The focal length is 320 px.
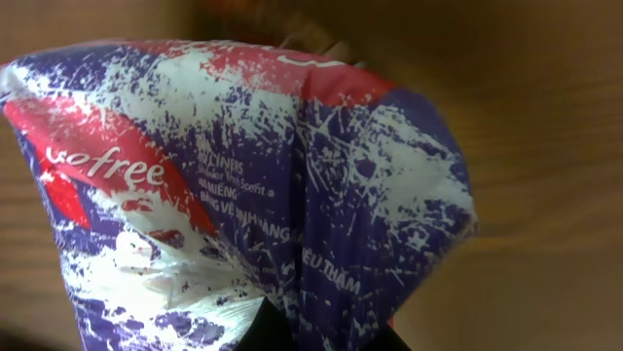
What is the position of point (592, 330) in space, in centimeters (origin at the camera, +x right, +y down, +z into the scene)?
(21.9, 12.0, 24.2)

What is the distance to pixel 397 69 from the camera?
0.195m

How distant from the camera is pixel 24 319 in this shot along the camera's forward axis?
196 mm

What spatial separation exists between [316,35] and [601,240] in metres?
0.252

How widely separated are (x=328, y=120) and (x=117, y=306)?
85mm

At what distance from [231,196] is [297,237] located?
0.019 m

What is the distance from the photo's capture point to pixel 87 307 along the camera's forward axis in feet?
0.319

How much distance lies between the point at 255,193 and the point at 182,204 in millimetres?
22

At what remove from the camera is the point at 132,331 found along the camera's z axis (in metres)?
0.097

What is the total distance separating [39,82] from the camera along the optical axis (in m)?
0.081

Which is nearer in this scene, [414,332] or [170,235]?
[170,235]

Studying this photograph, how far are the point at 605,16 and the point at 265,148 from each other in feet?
0.853

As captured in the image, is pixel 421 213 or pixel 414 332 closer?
pixel 421 213

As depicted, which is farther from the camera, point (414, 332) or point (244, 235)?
point (414, 332)

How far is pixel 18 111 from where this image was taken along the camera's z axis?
8.1 centimetres

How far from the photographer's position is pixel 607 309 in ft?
0.791

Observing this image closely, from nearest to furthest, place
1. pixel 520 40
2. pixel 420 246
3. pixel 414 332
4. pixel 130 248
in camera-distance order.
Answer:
pixel 420 246 < pixel 130 248 < pixel 520 40 < pixel 414 332

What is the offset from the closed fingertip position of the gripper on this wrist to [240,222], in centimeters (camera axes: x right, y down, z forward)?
(-1.6, -2.3, -1.8)

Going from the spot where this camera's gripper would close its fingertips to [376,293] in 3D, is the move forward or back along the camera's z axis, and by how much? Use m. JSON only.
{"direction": "back", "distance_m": 0.029}

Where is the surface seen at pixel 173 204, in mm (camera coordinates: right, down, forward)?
(-35, 8, 83)

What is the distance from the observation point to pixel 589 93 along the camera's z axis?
21.1cm

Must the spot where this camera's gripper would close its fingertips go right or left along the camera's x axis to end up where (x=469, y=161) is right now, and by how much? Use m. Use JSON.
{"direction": "right", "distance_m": 0.108}

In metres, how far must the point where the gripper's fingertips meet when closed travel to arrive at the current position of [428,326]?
0.175

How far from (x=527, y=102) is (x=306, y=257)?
0.210 m

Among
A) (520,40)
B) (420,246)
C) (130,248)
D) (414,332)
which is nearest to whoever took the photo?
(420,246)

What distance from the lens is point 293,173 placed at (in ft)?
0.235

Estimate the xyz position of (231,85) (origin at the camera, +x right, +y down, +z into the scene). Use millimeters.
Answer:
(-18, -21, 75)
